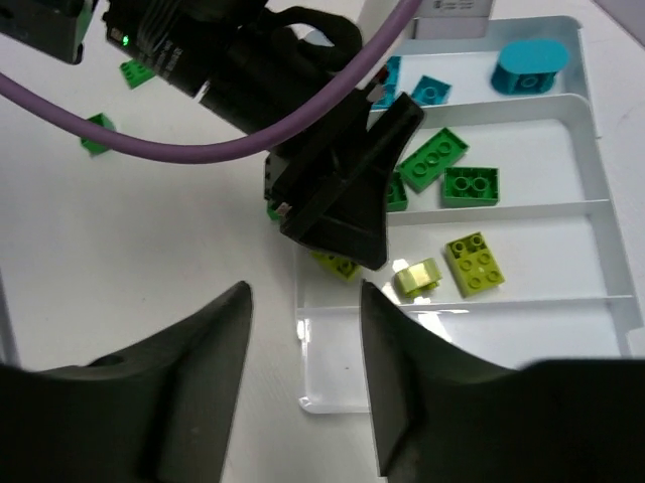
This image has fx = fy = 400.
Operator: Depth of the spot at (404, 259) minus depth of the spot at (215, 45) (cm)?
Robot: In this image, the spot at (404, 259) is behind the spot at (215, 45) by roughly 17 centimetres.
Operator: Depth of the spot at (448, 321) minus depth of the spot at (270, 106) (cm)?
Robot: In this image, the spot at (448, 321) is behind the spot at (270, 106) by roughly 13 centimetres.
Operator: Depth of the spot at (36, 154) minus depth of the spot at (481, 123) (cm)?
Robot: In this image, the spot at (36, 154) is behind the spot at (481, 123) by roughly 7 centimetres.
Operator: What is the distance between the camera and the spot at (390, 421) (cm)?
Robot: From the lens, the spot at (390, 421) is about 9 centimetres away.
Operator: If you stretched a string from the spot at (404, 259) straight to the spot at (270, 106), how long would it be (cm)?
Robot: A string stretched from the spot at (404, 259) to the spot at (270, 106) would measure 20 centimetres.
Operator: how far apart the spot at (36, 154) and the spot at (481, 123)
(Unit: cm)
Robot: A straight line from the spot at (36, 154) to the spot at (481, 123) would be 49 centimetres long.
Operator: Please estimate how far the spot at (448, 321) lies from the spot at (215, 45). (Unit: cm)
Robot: distance from the spot at (448, 321) to the spot at (215, 45) is roughly 27 centimetres
